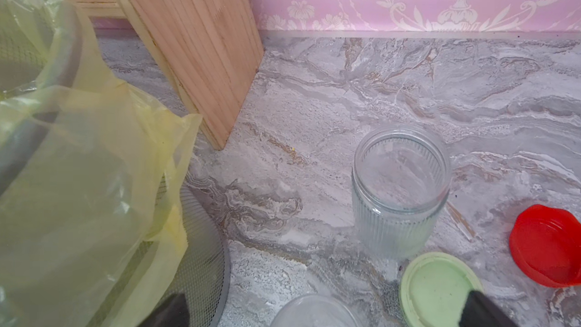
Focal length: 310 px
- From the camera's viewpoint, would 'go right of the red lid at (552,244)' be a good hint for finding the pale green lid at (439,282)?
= no
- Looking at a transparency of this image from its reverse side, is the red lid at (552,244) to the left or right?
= left
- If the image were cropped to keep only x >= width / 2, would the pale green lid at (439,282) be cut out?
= no
